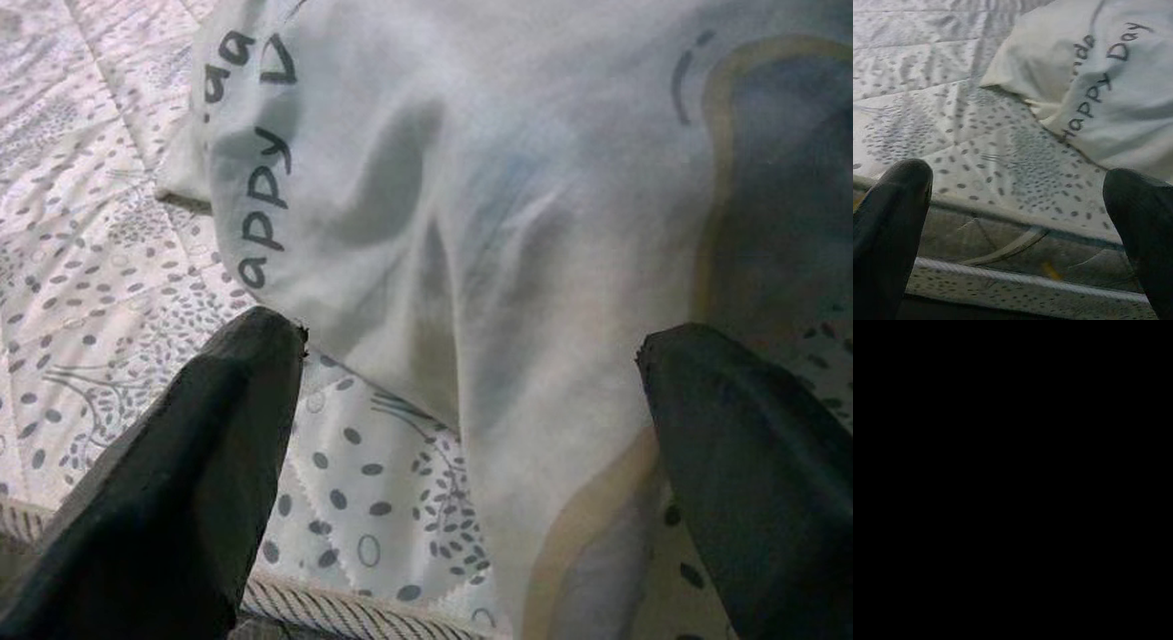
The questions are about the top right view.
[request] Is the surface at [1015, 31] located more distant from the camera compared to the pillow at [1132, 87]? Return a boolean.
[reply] true
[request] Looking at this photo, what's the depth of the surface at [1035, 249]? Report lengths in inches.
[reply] 10.5 inches
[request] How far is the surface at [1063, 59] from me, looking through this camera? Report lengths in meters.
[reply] 0.322 meters
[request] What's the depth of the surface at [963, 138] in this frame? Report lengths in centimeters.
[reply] 30.4 centimeters
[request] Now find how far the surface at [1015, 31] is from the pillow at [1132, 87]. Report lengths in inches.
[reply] 7.2 inches
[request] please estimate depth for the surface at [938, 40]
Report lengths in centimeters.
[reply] 43.5 centimeters
